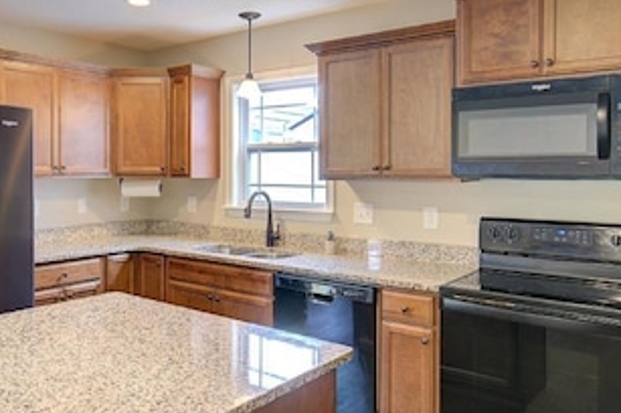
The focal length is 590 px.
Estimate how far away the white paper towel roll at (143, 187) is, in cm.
477.1
